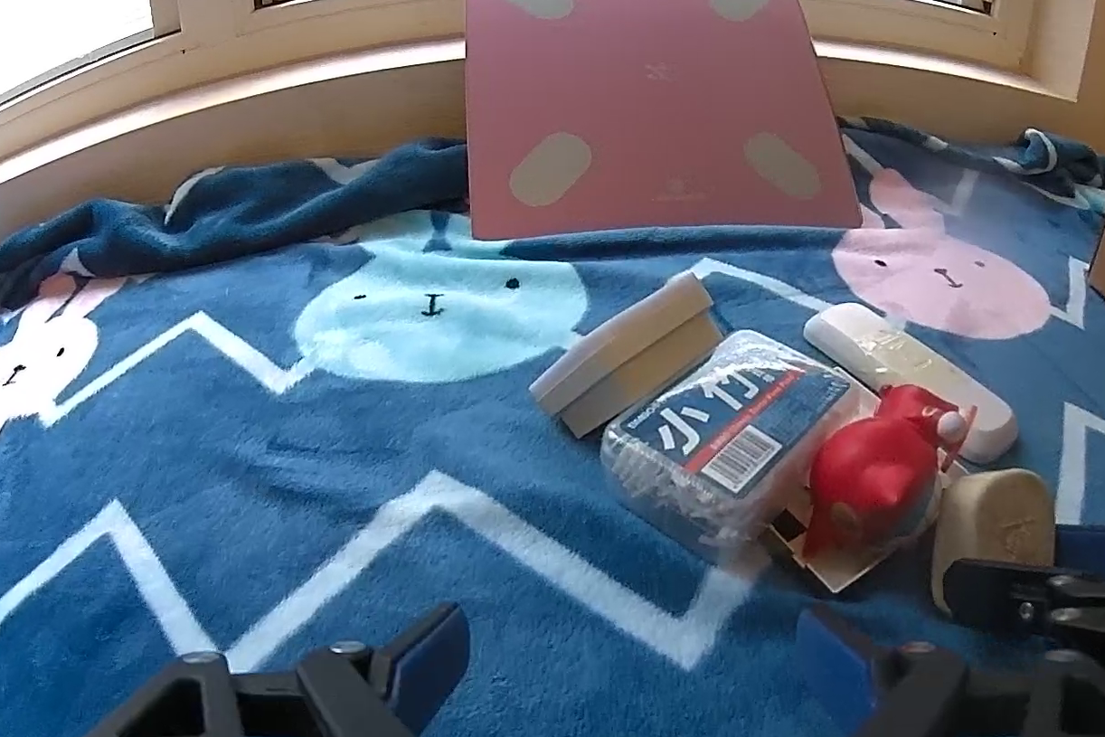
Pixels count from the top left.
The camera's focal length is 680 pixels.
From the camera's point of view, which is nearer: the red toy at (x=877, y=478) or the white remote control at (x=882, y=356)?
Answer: The red toy
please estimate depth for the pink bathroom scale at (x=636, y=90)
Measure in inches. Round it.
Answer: 16 in
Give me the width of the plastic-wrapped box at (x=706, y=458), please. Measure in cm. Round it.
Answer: 6 cm
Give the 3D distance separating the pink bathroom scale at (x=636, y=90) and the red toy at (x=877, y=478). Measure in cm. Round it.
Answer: 34 cm
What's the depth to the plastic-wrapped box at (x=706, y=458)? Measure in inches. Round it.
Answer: 8 in
